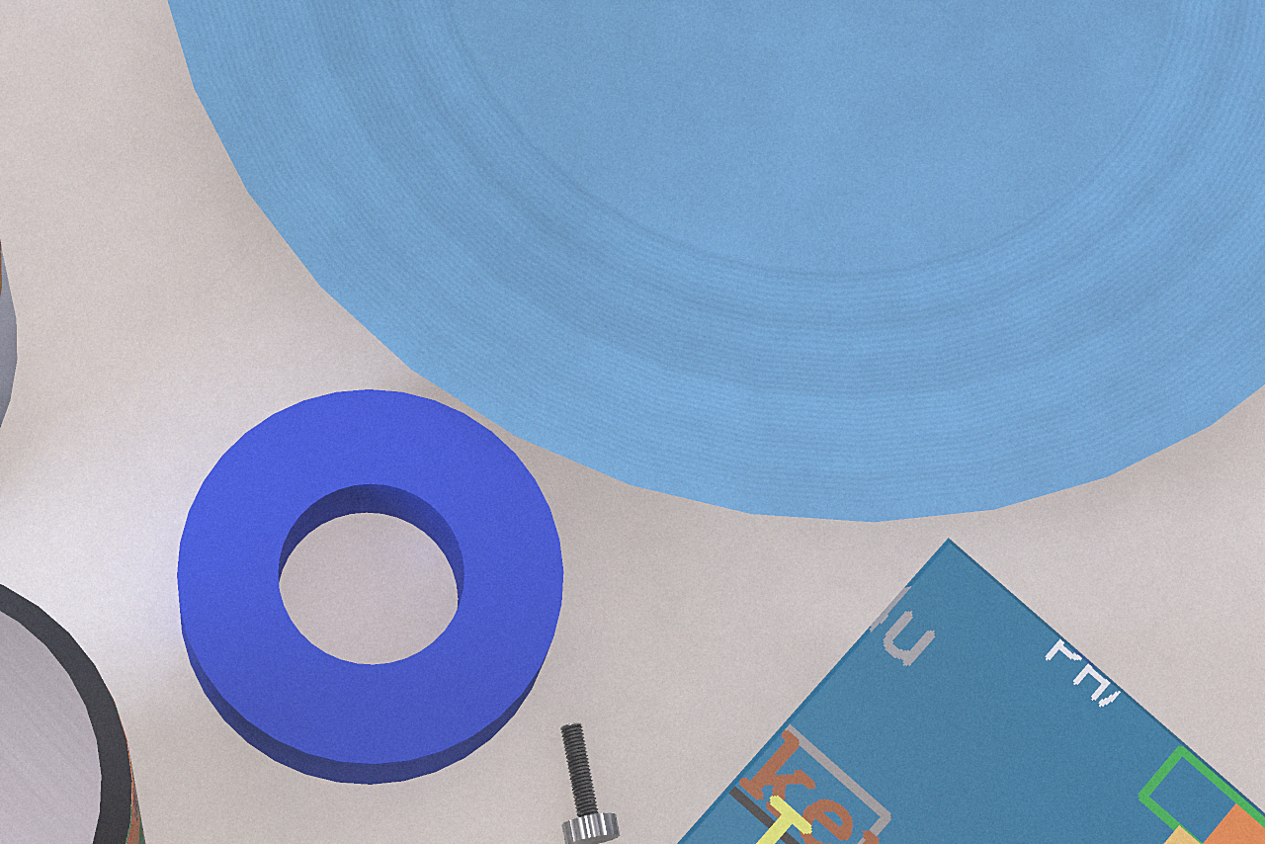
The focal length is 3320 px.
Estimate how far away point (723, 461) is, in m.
0.582
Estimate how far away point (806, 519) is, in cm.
60.2
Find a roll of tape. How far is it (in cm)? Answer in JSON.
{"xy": [410, 483], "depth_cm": 57.6}
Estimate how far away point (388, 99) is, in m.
0.605
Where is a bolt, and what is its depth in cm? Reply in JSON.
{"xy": [583, 791], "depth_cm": 57.6}
